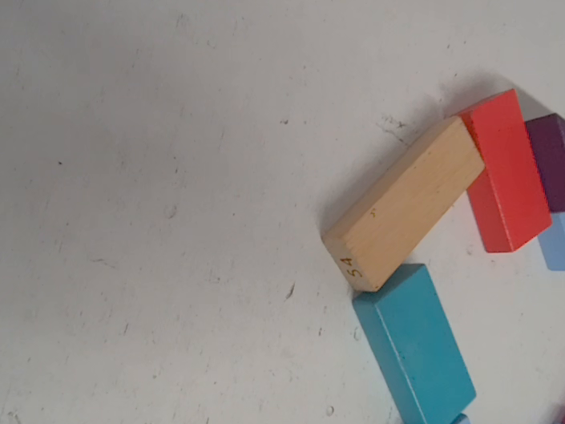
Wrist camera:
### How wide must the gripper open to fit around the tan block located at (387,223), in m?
0.028

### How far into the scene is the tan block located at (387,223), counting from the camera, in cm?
20.9

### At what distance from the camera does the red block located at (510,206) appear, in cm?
23.7

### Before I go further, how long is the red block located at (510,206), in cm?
6.2

